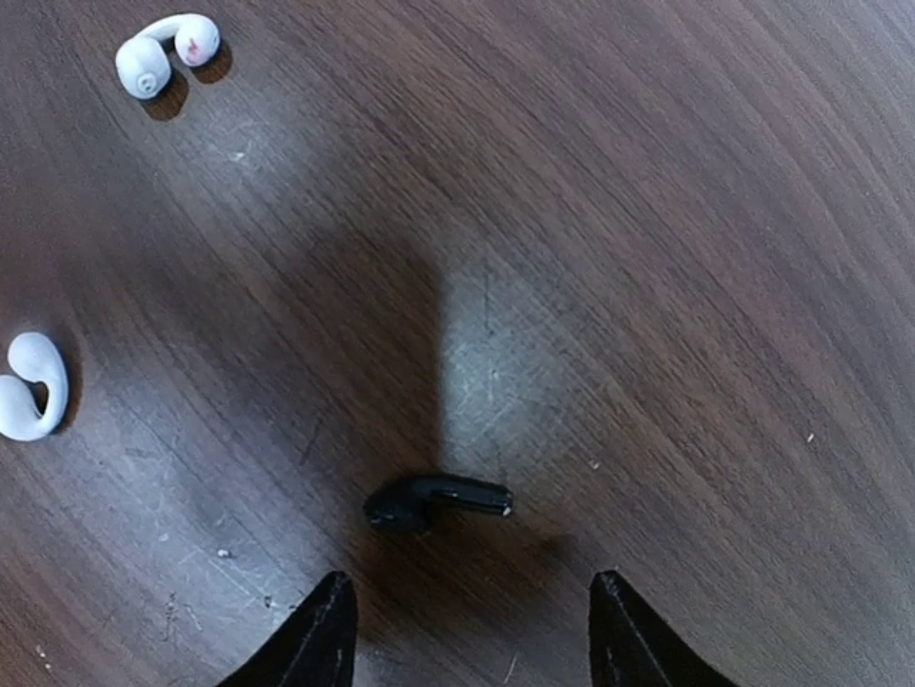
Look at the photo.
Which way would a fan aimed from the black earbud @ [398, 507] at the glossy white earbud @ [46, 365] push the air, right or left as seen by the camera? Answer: left
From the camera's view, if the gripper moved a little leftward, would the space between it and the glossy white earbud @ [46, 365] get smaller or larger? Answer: smaller
